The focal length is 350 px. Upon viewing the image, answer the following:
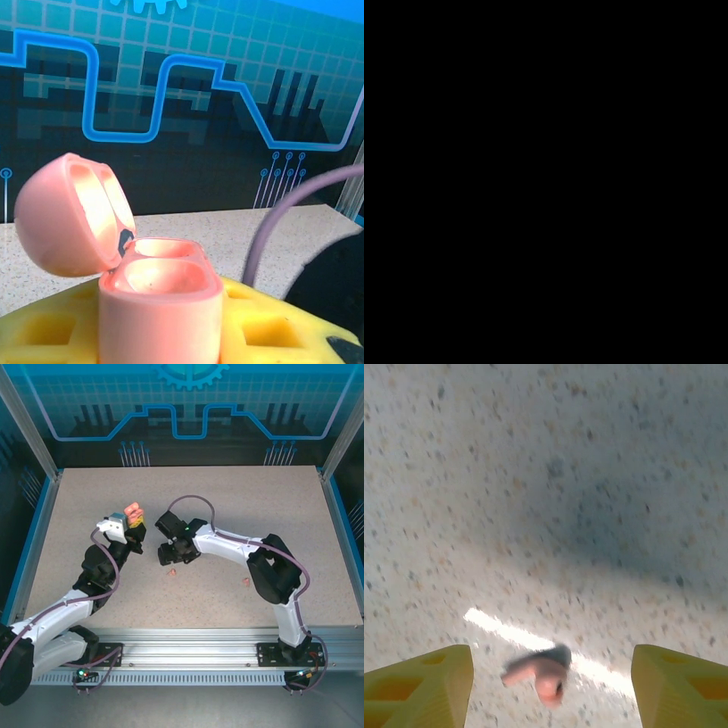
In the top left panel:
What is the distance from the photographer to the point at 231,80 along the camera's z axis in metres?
0.62

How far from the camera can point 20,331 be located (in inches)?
2.41

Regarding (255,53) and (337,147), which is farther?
(337,147)

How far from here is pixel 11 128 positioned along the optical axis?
0.49 m

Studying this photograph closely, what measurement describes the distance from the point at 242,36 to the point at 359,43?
27.9 cm

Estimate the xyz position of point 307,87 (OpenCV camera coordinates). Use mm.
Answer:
(247, -189, 700)

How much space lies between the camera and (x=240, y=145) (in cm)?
68.9

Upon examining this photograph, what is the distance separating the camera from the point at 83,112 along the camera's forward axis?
1.725 feet

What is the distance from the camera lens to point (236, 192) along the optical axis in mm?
737

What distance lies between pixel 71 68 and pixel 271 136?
0.42 meters

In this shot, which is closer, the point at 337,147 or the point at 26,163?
the point at 26,163

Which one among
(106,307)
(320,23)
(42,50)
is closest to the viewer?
(106,307)

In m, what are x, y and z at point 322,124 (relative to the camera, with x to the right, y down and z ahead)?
(0.299, -0.124, 0.762)

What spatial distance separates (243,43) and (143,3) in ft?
0.62

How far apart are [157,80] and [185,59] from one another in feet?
0.18

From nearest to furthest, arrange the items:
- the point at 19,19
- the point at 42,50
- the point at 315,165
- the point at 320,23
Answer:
1. the point at 19,19
2. the point at 42,50
3. the point at 320,23
4. the point at 315,165

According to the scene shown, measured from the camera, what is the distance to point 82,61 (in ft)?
1.62

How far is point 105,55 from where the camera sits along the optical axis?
0.51 meters

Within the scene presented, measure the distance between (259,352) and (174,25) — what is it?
0.55 metres

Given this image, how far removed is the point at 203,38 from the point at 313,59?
246 mm

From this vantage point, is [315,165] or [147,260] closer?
[147,260]

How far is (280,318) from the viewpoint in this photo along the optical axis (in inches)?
2.64

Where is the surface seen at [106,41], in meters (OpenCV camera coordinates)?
(-0.111, -0.207, 0.497)
